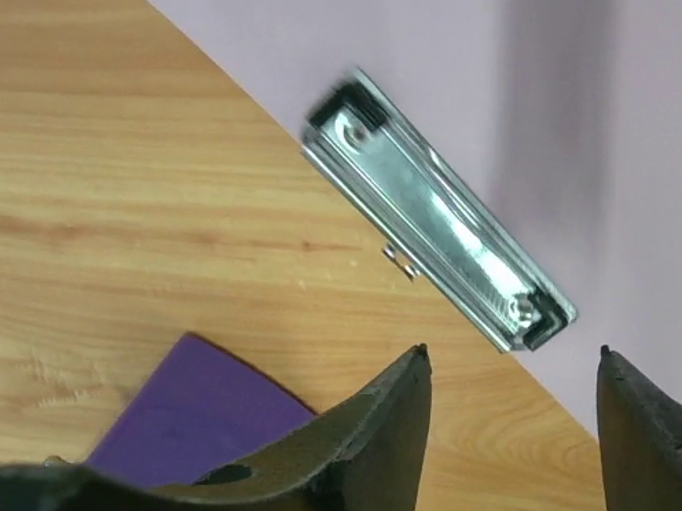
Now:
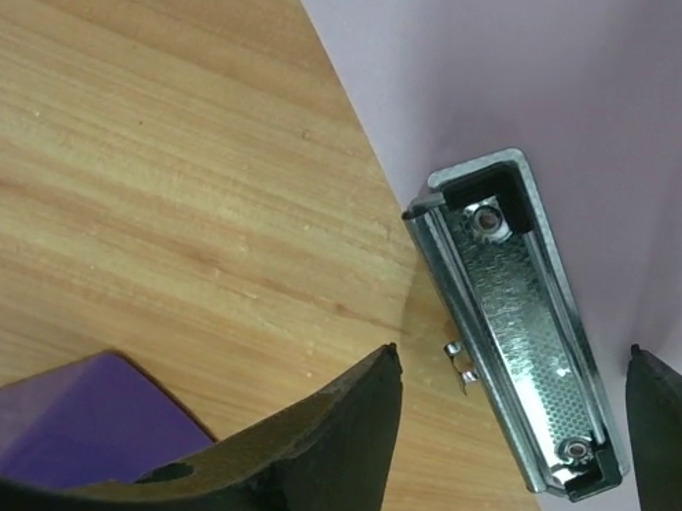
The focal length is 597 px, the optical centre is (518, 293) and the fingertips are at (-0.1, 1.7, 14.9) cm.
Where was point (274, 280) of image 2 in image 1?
[255, 239]
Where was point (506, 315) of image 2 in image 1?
[411, 204]
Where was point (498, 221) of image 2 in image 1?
[365, 128]
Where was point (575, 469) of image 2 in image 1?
[528, 324]
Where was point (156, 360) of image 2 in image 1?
[217, 332]
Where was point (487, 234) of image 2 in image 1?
[363, 141]
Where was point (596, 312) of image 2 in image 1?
[464, 168]
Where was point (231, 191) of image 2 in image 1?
[201, 180]
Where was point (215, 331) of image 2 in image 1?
[240, 295]
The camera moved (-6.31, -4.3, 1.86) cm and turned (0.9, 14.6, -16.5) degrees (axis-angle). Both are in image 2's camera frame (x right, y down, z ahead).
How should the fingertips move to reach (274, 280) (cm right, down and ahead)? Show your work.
Same point in image 1: (255, 239)
Lens distortion: small
Without the rotation = (255, 239) rotated by (-0.9, -14.6, 16.5) degrees = (80, 132)
Disparity in x = 80 - 274 = -194 px
Pixels from centre = 80 - 518 = -438 px
Depth = (focal length * move right - pixels from centre * move ahead) / disparity = (597 * (-6.31) - (-438) * 1.86) / (-194) = (-3767.07 - (-814.68)) / (-194) = -2952.39 / (-194) = 15.2 cm
Right of the camera = (x - centre x) * depth / focal length = (274 - 518) * 15.2 / 597 = -6.2 cm
Down from the camera = (y - centre y) * depth / focal length = (280 - 293) * 15.2 / 597 = -0.3 cm
From the fingertips = (right, down, depth) - fingertips = (-6.2, -0.3, 15.2) - (-0.1, 1.7, 14.9) = (-6.1, -2.0, 0.3) cm
If I closed now, would that point be between the fingertips? no
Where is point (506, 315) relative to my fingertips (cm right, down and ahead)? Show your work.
Same point in image 1: (411, 204)
Lens distortion: small
Without the rotation = (411, 204) rotated by (-0.9, -14.6, 16.5) degrees = (277, 155)
Disparity in x = 277 - 506 = -229 px
Pixels from centre = 277 - 518 = -241 px
Depth = (focal length * move right - pixels from centre * move ahead) / disparity = (597 * (-6.31) - (-241) * 1.86) / (-229) = (-3767.07 - (-448.26)) / (-229) = -3318.81 / (-229) = 14.5 cm
Right of the camera = (x - centre x) * depth / focal length = (506 - 518) * 14.5 / 597 = -0.3 cm
Down from the camera = (y - centre y) * depth / focal length = (315 - 293) * 14.5 / 597 = 0.5 cm
From the fingertips = (right, down, depth) - fingertips = (-0.3, 0.5, 14.5) - (-0.1, 1.7, 14.9) = (-0.2, -1.2, -0.4) cm
If I closed now, would that point be between the fingertips? maybe
